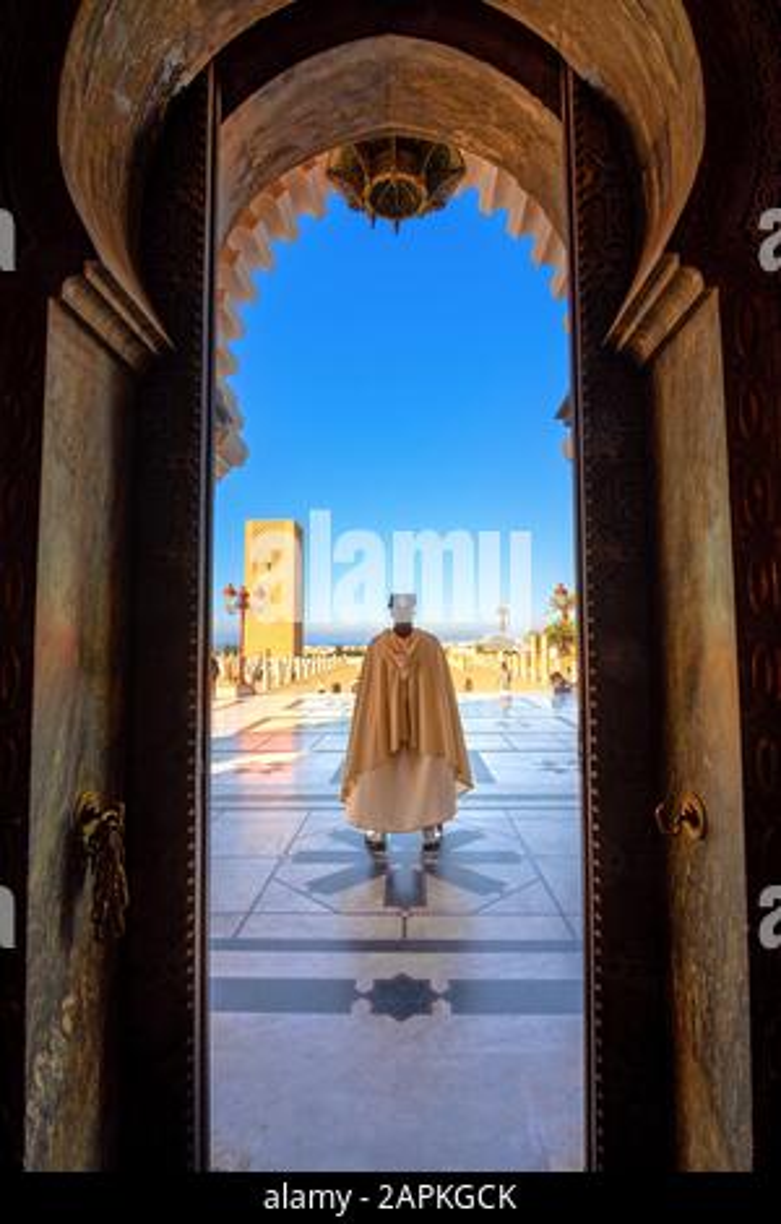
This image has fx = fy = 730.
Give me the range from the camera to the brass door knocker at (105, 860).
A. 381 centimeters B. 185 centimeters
B
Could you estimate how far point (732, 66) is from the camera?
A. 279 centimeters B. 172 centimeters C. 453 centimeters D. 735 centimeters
B
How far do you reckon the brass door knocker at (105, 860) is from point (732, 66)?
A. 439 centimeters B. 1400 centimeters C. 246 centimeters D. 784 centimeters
C
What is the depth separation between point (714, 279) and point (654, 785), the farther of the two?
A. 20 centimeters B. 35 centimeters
B
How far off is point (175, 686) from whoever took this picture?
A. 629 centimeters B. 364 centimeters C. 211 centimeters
C
